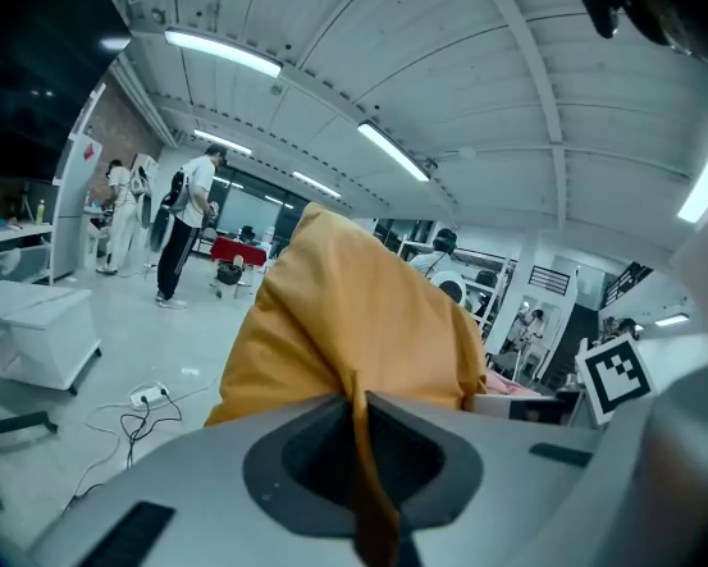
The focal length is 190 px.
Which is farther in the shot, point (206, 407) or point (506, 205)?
point (506, 205)

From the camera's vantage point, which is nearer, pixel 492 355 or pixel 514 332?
pixel 492 355

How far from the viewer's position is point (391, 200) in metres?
4.507

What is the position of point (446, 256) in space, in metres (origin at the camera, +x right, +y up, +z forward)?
(0.727, 0.220, 1.452)

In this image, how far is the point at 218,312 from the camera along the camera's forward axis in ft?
6.455

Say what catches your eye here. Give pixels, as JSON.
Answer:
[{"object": "pillow", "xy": [346, 324]}]

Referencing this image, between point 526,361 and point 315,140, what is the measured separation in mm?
6259

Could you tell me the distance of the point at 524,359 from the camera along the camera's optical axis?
3.443 m

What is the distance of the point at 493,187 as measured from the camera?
2.373 meters

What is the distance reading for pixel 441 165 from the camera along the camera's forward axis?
249.7cm

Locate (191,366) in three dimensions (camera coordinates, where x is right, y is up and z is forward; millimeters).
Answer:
(-1144, -565, 1039)

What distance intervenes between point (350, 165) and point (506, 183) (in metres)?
2.694

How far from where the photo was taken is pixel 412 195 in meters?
3.812

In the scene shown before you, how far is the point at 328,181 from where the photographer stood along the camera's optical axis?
420.8 cm

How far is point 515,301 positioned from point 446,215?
2.124 meters

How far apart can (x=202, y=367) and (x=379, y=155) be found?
3495 millimetres

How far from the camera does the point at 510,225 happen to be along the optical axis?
104.12 inches

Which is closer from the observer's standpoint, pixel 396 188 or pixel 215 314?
pixel 215 314
